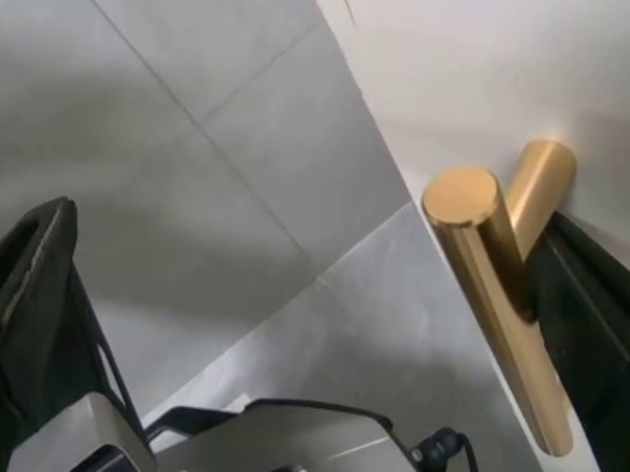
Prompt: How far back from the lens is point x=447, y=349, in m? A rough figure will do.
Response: Around 0.81 m.

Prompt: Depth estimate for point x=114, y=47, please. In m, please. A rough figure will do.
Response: Around 0.55 m.

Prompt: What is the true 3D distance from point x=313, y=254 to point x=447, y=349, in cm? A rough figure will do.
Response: That's roughly 24 cm.

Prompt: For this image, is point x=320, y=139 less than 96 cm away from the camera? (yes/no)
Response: Yes

